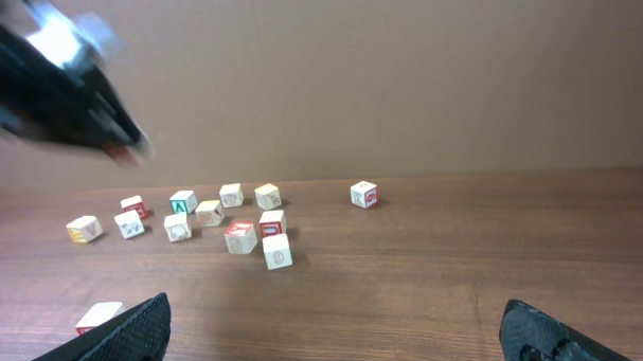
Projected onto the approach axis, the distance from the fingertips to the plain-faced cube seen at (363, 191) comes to 40 cm.
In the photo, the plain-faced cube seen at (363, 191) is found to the right of the gripper.
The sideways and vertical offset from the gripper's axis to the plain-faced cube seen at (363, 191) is 4 cm to the right and 15 cm down.
